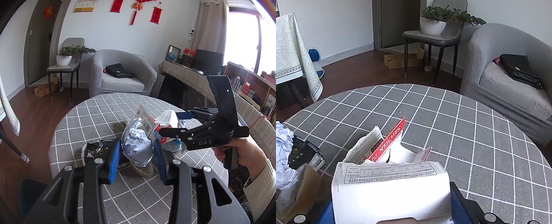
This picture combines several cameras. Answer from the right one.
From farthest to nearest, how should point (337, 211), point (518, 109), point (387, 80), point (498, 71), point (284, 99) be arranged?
point (387, 80)
point (284, 99)
point (498, 71)
point (518, 109)
point (337, 211)

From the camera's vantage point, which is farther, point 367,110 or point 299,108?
point 299,108

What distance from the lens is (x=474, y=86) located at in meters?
0.913

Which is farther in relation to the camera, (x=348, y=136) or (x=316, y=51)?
(x=316, y=51)

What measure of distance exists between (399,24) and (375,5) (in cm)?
53.3

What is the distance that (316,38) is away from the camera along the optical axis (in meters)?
1.586

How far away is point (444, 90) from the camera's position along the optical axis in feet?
1.079

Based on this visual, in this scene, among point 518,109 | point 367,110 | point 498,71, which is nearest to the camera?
point 367,110

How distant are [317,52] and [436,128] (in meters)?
1.879

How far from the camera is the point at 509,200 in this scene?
15.3cm

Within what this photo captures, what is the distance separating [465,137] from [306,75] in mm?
667

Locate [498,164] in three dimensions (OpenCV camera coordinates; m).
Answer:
(0.115, 0.065, 0.195)

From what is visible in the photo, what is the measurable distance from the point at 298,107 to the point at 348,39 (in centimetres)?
123.7

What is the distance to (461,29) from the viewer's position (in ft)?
4.259

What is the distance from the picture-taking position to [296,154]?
153mm

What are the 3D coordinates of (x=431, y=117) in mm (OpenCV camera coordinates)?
(28, 8, 260)

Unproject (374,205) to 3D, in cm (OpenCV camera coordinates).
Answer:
(-2.3, 5.4, 8.4)

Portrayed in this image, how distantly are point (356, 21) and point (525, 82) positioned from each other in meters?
2.021

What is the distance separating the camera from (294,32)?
0.489 metres

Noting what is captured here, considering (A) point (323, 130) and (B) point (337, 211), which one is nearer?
(B) point (337, 211)

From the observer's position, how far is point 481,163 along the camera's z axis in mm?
196

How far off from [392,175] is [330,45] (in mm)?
2144

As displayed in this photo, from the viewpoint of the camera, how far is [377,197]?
8.6 centimetres
